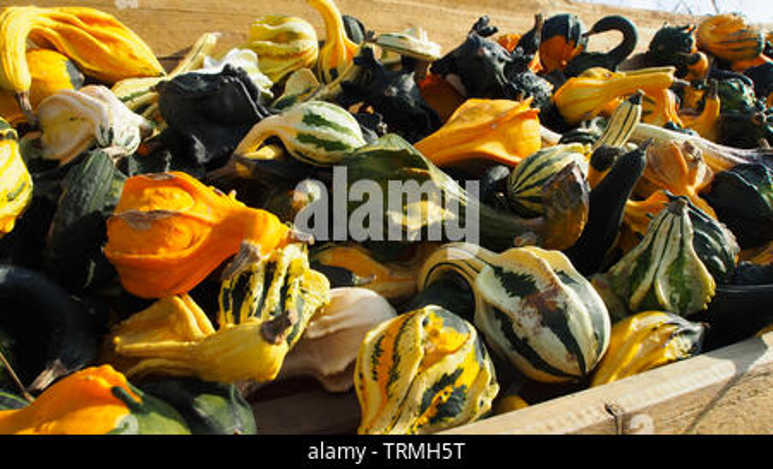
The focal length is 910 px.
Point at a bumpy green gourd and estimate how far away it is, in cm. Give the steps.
Position in the image: (663, 267)
Endpoints: (646, 310), (686, 201)
Size in pixels = sqrt((686 - 646)^2 + (310 - 201)^2) = 116 px
Real size ≈ 9.9 cm
Depth = focal length * real size / size in pixels = 910 * 9.9 / 116 = 77.7 cm
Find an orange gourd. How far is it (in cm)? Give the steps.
Position in the image: (181, 232)
Endpoints: (107, 241), (289, 227)
Size in pixels = sqrt((289 - 107)^2 + (241 - 227)^2) = 183 px
Real size ≈ 14.6 cm
Depth = focal length * real size / size in pixels = 910 * 14.6 / 183 = 72.6 cm
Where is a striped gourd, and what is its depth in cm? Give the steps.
Position in the image: (529, 308)
Endpoints: (440, 248), (600, 356)
Size in pixels = sqrt((600 - 440)^2 + (356 - 248)^2) = 193 px
Real size ≈ 15.2 cm
Depth = focal length * real size / size in pixels = 910 * 15.2 / 193 = 71.7 cm
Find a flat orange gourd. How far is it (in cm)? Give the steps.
Position in the image: (485, 133)
Endpoints: (414, 146), (538, 122)
Size in pixels = sqrt((538 - 414)^2 + (146 - 122)^2) = 126 px
Real size ≈ 12.9 cm
Depth = focal length * real size / size in pixels = 910 * 12.9 / 126 = 93.2 cm
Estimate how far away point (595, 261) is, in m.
0.860
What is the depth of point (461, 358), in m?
0.673
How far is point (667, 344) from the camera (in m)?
0.733
